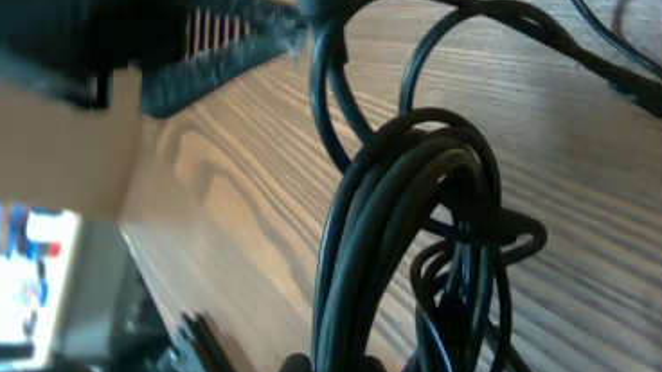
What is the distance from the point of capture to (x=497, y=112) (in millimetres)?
266

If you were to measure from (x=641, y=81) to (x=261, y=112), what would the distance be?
0.334 metres

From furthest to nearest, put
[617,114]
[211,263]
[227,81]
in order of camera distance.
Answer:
1. [211,263]
2. [227,81]
3. [617,114]

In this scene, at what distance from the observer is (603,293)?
210mm

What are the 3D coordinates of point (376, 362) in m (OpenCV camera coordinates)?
(0.007, 0.026, 0.088)

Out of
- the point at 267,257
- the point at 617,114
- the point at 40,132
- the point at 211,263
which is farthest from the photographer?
the point at 40,132

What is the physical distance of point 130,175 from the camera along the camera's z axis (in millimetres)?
858

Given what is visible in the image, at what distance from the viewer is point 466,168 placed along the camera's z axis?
0.112 m

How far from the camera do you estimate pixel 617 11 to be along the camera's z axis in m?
0.221

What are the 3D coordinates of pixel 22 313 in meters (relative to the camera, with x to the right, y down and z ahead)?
(-1.130, 0.467, 2.151)

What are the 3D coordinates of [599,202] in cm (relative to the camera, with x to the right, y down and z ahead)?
(10.0, 0.6, 21.5)

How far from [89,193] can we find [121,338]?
159.3 centimetres

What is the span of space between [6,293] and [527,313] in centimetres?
232.4

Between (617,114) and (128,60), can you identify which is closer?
(617,114)

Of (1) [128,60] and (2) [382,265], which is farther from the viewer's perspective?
(1) [128,60]

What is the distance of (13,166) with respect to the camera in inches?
31.04

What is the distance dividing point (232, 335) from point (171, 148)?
0.301 metres

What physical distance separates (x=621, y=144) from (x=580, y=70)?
3.7 centimetres

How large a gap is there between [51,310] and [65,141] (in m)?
1.351

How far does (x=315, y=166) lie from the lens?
1.309 feet

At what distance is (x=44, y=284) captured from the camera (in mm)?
1977

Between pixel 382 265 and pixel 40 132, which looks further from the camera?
pixel 40 132

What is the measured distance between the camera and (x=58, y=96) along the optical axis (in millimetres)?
222
